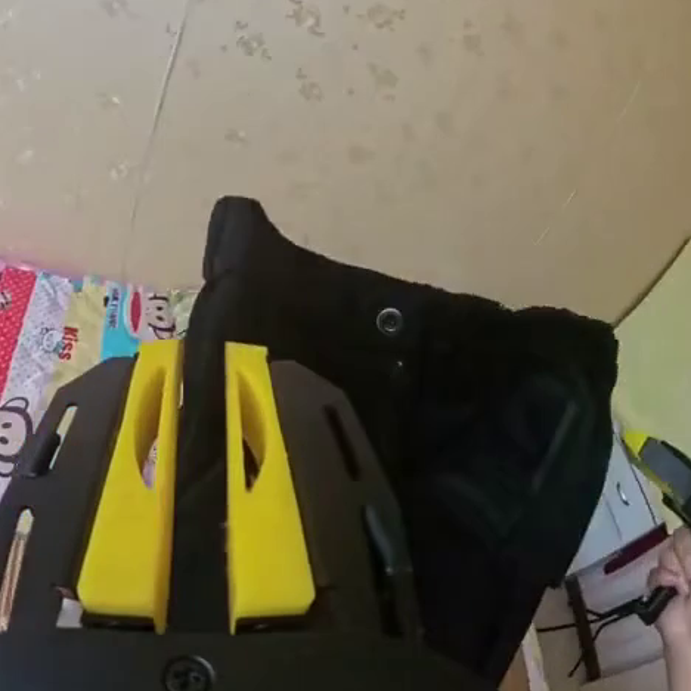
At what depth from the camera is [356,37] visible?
3.343ft

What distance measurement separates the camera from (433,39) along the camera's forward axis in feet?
3.530

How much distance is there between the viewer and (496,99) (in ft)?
4.091

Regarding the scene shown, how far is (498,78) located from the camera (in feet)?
3.941

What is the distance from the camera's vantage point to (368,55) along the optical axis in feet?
3.483

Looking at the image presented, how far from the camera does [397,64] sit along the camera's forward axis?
3.618 feet

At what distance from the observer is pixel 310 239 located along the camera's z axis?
4.602 feet

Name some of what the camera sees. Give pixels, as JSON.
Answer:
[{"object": "small metal button", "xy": [390, 321]}, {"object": "black pants", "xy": [452, 428]}]

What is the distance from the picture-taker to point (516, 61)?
1.171 m
